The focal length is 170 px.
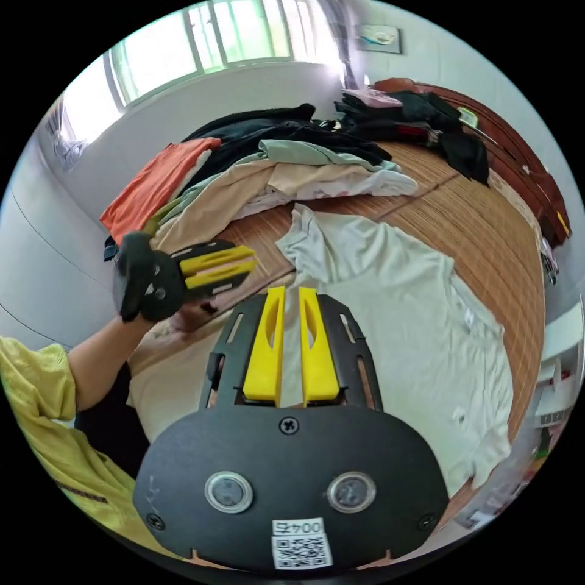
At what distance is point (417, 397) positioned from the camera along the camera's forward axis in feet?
0.638

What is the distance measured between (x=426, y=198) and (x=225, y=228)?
0.597 metres

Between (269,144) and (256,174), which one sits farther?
(256,174)

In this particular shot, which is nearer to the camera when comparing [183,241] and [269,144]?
[269,144]

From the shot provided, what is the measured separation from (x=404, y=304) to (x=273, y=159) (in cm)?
37.7

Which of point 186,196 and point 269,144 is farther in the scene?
point 186,196

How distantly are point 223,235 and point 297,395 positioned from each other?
1.184 feet

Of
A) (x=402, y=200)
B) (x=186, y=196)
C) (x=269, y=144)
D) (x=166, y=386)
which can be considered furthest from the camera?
(x=402, y=200)

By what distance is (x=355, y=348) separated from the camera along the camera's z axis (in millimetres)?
75

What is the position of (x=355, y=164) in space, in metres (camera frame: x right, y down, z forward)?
(0.151, -0.320, 0.326)

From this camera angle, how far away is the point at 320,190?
0.337 metres

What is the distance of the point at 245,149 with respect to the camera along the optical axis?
1.007 ft

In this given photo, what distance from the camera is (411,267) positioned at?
0.898 feet

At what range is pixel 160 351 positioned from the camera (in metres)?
0.238

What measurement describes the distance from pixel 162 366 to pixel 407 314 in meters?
0.430

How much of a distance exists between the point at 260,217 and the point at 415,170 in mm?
628

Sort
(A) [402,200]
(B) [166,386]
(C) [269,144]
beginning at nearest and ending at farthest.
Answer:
(B) [166,386] < (C) [269,144] < (A) [402,200]

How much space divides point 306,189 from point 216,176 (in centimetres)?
20.8

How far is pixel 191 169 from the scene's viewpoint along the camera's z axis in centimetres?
30.9

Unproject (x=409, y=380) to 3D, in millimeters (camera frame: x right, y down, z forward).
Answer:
(180, 131, 207)

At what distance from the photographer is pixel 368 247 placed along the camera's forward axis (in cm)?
29.1

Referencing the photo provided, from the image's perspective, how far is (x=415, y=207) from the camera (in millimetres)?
358

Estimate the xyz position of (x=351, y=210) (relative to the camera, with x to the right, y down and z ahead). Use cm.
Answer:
(13.6, -20.1, 35.7)
